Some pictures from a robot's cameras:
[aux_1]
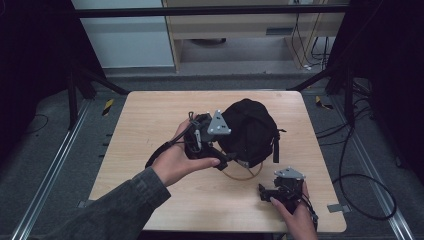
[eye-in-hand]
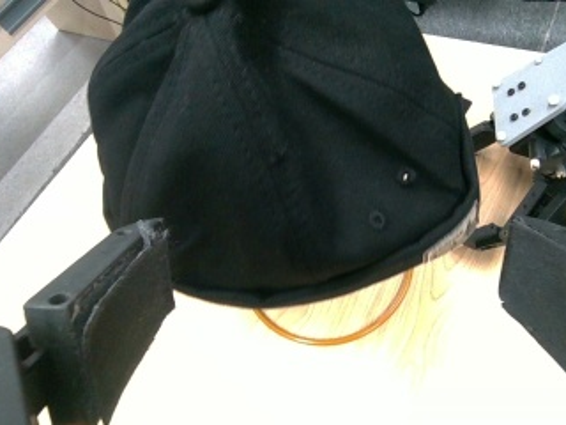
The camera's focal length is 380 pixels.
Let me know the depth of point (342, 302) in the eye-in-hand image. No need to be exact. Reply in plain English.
Point (342, 302) in the eye-in-hand image appears at a camera distance of 327mm.
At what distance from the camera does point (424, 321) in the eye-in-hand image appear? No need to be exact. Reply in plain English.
Relative to the camera, point (424, 321) in the eye-in-hand image sits at a depth of 302mm.
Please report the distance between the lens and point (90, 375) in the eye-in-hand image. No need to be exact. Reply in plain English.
The camera is separated from point (90, 375) in the eye-in-hand image by 63mm.
